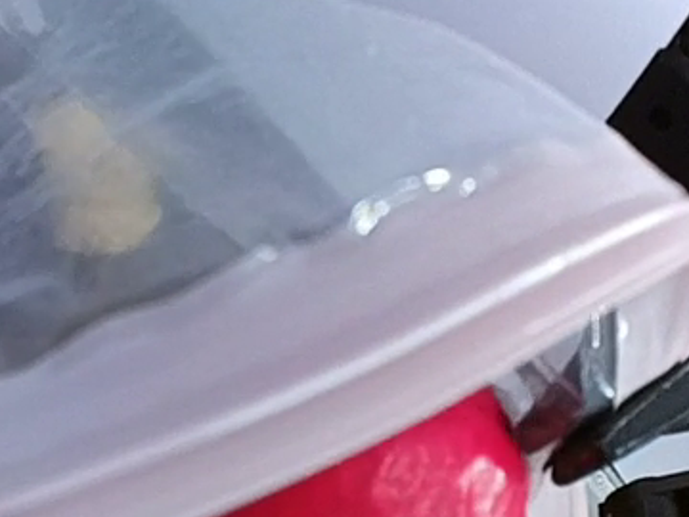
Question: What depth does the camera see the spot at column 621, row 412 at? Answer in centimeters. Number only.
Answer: 7.7

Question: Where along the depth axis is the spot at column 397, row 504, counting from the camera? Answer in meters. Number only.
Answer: 0.066

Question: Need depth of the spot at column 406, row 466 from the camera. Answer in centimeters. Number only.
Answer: 6.8

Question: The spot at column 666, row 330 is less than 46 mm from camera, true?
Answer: no

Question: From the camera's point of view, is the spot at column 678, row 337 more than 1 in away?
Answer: yes

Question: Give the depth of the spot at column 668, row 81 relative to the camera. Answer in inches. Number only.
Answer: 4.9

